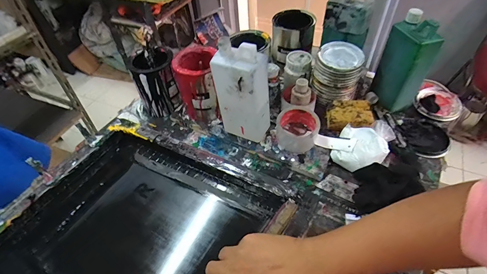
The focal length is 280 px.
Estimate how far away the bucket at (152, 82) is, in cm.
69.9
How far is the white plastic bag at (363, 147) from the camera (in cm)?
57.8
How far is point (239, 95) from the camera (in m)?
0.542
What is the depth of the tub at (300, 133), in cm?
60.4
